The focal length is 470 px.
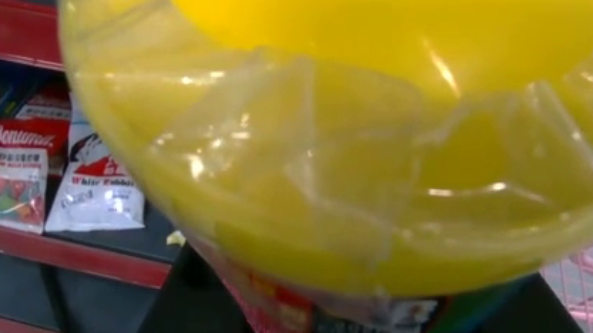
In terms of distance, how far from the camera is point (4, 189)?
668 millimetres

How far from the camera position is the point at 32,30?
0.301 meters

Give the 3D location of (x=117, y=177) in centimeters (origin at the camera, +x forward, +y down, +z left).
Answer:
(67.1, 1.6, 25.8)

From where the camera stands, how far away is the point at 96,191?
661 mm

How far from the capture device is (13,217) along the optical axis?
65.9 cm

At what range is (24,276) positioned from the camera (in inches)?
40.63

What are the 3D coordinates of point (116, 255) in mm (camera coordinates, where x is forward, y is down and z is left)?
(648, 125, 251)

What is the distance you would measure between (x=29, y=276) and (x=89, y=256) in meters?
0.497

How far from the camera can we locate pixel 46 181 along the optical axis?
0.672 meters

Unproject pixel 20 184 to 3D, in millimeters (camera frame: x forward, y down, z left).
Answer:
(669, 26, 397)

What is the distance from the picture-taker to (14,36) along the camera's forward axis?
30.5 cm

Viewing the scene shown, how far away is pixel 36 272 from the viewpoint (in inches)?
40.85

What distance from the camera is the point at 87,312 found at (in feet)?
3.274
